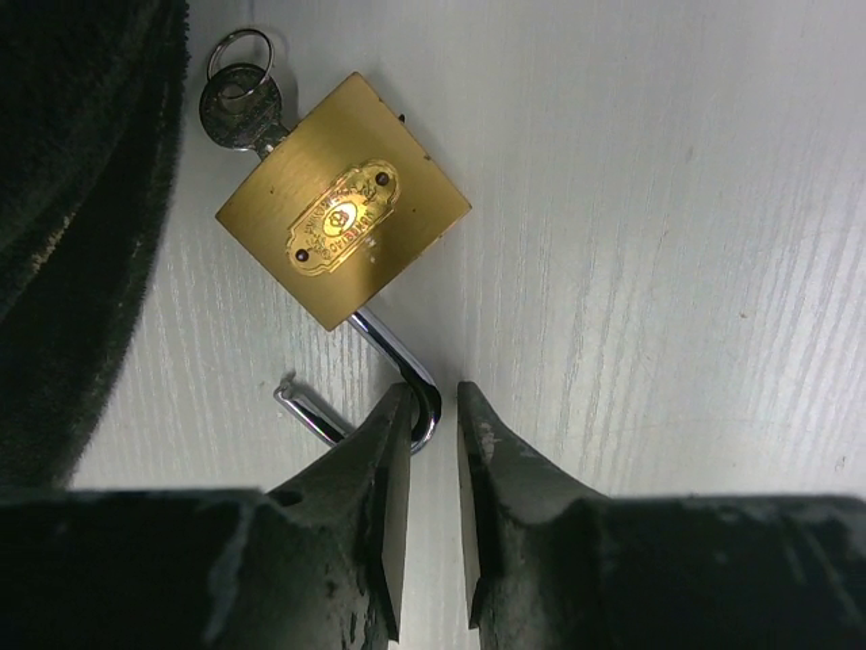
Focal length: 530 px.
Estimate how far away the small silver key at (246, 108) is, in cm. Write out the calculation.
Real size ≈ 2.0 cm
Opposite edges: (215, 140), (273, 82)
Apparent size = sqrt((273 - 215)^2 + (140 - 82)^2) = 82 px
Distance = focal length * real size / apparent size = 530 * 2.0 / 82 = 12.9 cm
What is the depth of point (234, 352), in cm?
14.7
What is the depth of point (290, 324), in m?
0.144
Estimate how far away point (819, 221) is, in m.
0.133
